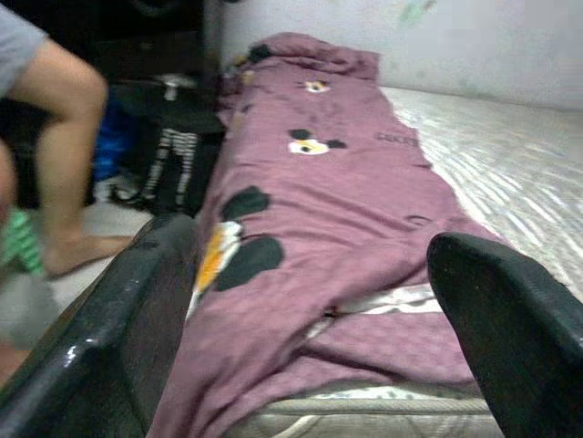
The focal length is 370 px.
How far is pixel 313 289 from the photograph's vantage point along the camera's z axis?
38.2cm

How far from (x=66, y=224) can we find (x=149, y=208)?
325mm

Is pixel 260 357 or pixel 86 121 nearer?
pixel 260 357

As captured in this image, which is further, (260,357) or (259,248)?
(259,248)

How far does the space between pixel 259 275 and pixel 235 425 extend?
16.3 centimetres

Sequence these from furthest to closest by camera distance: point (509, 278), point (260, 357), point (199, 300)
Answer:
point (199, 300)
point (260, 357)
point (509, 278)

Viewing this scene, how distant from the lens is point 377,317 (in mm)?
399

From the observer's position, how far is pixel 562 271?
57.7 cm

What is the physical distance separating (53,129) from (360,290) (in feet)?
2.770

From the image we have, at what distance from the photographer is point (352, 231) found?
21.84 inches

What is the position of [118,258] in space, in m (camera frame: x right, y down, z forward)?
(-0.034, 0.008, 0.071)

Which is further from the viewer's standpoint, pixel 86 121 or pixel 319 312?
pixel 86 121

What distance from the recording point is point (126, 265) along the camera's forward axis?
0.225 feet

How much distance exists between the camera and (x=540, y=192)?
820 mm

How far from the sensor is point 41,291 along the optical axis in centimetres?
92.1

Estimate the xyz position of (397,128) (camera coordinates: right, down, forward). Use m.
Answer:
(0.266, -0.230, 0.955)

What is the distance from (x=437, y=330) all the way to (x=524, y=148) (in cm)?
92.6

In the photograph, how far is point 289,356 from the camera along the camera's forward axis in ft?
1.162

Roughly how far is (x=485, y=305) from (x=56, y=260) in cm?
109.1

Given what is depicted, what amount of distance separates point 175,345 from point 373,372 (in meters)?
0.318

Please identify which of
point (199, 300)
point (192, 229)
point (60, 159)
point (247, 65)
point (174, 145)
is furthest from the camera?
point (247, 65)

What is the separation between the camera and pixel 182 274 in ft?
0.281

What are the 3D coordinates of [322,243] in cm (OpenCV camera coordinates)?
(4.0, 3.6, 51.5)
